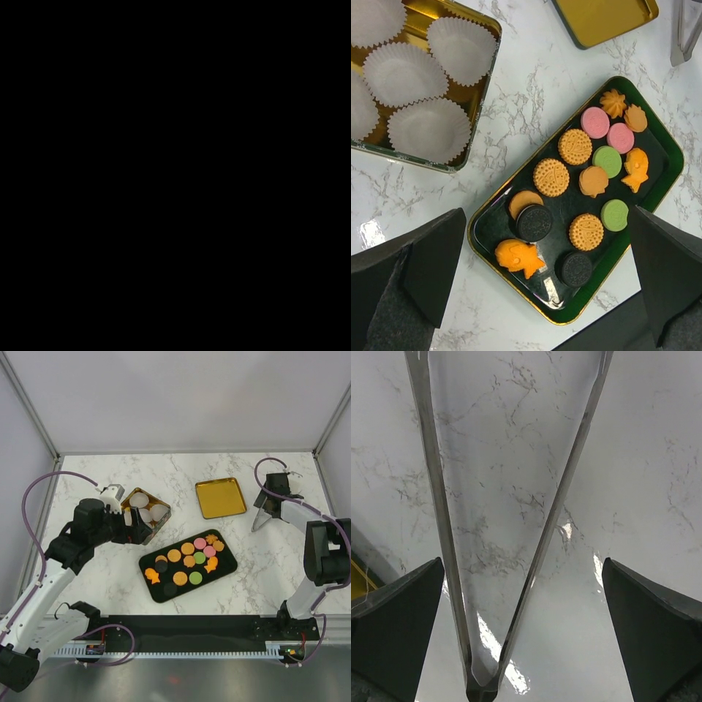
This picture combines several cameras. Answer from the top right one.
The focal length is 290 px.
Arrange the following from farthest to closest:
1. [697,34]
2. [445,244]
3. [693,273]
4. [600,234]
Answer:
[697,34]
[600,234]
[445,244]
[693,273]

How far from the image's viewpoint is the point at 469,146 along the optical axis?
0.300 metres

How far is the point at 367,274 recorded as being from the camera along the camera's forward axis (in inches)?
2.85

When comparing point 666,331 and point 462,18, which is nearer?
point 666,331

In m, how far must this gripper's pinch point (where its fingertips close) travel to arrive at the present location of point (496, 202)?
0.203

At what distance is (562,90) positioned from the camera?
393 mm

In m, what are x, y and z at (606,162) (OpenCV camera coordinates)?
(0.111, -0.019, 0.390)

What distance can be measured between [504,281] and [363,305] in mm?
292

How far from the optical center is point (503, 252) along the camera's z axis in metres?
0.328

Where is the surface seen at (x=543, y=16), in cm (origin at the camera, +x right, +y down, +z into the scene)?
(2.3, -21.9, 39.3)

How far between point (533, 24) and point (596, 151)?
19.2 centimetres

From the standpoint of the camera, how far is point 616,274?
397 millimetres

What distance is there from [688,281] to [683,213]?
423mm

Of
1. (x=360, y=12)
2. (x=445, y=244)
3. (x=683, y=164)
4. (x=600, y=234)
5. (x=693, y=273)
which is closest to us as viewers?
(x=693, y=273)

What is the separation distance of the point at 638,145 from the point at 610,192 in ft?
0.293

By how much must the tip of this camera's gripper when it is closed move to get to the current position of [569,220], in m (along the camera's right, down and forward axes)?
(0.047, 0.040, 0.226)

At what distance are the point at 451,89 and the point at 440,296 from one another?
0.245 m

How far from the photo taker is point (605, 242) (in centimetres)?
39.1

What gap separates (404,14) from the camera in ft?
0.988

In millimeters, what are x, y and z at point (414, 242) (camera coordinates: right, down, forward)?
(-37, 22, 98)

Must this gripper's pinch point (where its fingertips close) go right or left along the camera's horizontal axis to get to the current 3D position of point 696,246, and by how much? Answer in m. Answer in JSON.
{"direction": "right", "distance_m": 0.044}

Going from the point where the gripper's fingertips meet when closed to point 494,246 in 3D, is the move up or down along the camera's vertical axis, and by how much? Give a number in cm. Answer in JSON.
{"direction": "down", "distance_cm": 6.5}

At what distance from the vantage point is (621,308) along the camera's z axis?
39.3 centimetres

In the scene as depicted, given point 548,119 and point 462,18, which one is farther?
point 548,119

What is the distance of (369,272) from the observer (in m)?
0.074

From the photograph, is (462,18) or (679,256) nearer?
(679,256)

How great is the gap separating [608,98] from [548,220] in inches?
7.67
